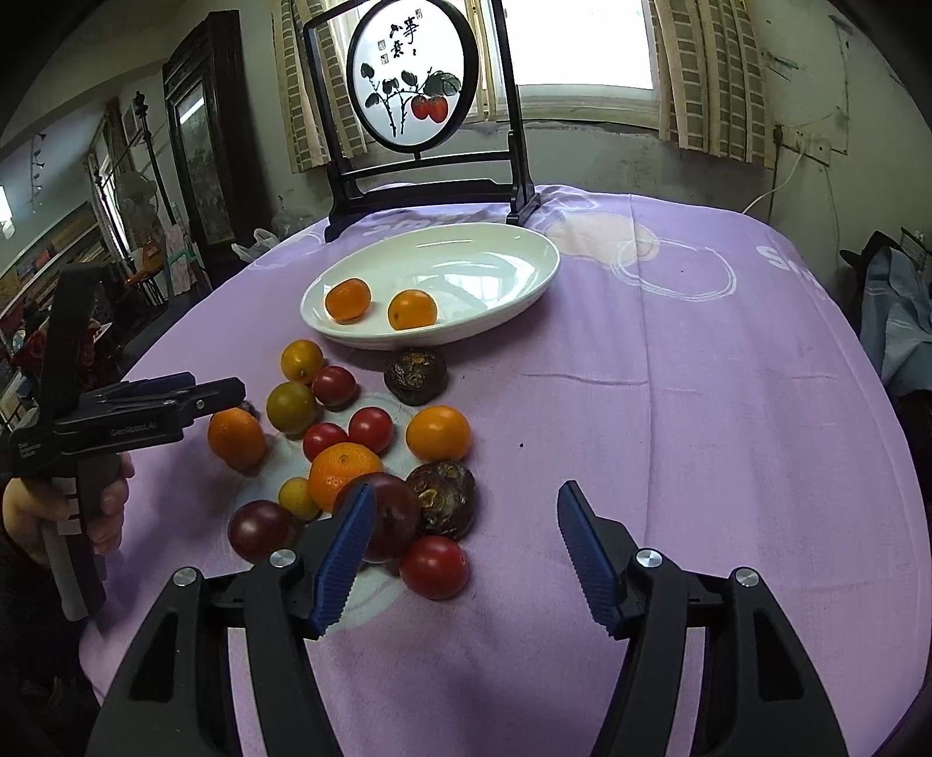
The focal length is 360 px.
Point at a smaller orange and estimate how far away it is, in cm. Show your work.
Location: (412, 308)
Endpoints: (387, 312), (436, 305)
Apparent size = √((436 − 387)² + (312 − 305)²) = 49 px
Actual size ≈ 4.0 cm
Distance = focal length × actual size / apparent size = 360 × 4.0 / 49 = 29.4 cm
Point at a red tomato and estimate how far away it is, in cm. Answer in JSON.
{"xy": [434, 566], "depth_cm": 14.0}
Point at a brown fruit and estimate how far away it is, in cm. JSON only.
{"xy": [443, 498], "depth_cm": 16.8}
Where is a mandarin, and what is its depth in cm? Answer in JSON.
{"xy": [348, 299], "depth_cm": 30.3}
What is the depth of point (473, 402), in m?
0.24
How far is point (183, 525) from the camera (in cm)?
18.8
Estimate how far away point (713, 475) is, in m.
0.17
